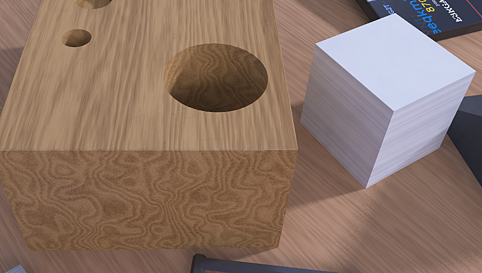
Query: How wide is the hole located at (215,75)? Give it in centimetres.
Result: 4.0 cm
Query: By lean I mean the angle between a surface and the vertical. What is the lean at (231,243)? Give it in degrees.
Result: 0°
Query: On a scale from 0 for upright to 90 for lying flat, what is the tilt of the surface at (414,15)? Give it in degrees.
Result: 81°
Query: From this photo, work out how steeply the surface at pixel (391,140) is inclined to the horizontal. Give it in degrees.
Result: 90°
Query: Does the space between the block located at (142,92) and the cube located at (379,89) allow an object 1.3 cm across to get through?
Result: Yes
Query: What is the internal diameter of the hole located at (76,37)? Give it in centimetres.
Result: 1.2 cm
